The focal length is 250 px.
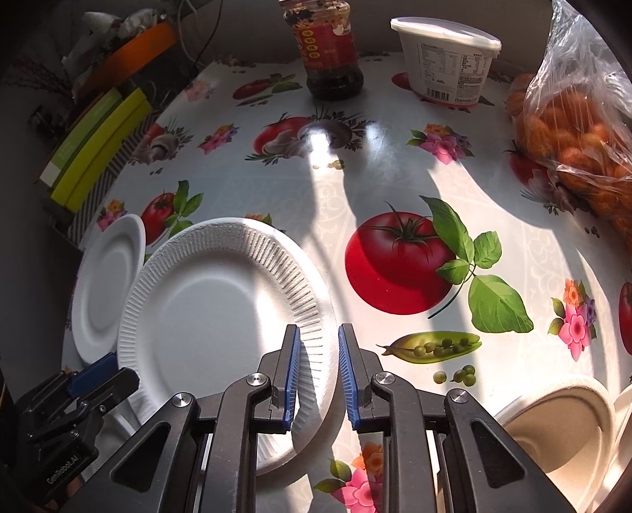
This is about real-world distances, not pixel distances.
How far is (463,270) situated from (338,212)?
91 millimetres

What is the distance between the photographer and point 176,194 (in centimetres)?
23.0

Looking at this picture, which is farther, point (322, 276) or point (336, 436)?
point (322, 276)

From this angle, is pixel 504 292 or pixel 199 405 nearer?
pixel 199 405

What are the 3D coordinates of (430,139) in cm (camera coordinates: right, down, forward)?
(9.9, -10.3, 17.9)

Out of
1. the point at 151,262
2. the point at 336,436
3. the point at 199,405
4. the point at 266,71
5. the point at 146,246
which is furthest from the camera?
the point at 266,71

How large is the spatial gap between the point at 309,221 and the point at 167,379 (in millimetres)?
157

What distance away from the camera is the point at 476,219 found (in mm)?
139

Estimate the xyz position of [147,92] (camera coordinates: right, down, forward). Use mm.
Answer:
(-364, -363, 346)

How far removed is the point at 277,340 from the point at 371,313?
0.183ft

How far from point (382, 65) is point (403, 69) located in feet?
0.113

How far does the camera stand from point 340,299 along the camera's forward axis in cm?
14.0

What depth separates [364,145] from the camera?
0.190 m

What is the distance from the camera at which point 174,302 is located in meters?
0.163

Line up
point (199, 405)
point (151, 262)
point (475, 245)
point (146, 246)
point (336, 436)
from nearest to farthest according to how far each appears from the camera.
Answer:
1. point (199, 405)
2. point (336, 436)
3. point (475, 245)
4. point (151, 262)
5. point (146, 246)

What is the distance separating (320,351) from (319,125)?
0.202 m

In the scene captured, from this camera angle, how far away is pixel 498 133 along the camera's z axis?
16.8 cm

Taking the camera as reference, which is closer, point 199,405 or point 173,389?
point 199,405

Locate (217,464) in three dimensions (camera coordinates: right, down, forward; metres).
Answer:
(-0.023, 0.049, 0.039)

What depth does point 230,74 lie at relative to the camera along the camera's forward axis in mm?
341

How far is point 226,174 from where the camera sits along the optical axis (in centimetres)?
21.7

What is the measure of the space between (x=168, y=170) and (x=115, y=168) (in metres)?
0.221

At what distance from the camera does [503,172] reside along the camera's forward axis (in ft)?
0.489
